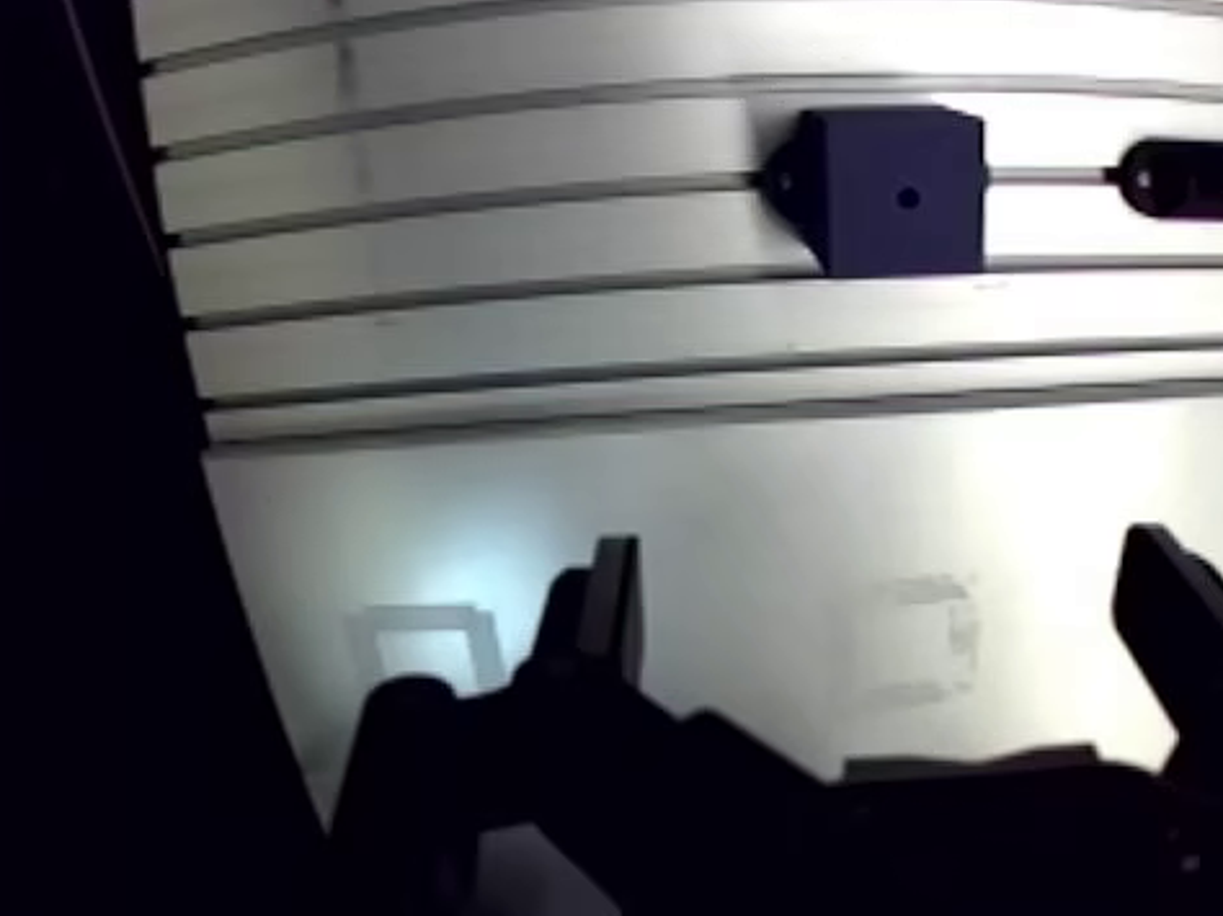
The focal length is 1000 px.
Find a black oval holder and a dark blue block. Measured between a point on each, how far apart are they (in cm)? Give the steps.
Black oval holder: pixel (1203, 176), depth ≈ 47.9 cm
Dark blue block: pixel (891, 189), depth ≈ 43.3 cm
Difference across the image ≈ 19.0 cm
Depth difference = 47.9 − 43.3 = 4.6 cm
Distance = √(difference across the image² + depth difference²) = √(19.0² + 4.6²) = 19.5 cm
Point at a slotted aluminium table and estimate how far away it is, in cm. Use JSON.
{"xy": [783, 463], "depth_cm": 55.1}
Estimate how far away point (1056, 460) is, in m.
0.56
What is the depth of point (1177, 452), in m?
0.56
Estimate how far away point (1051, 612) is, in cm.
60.1
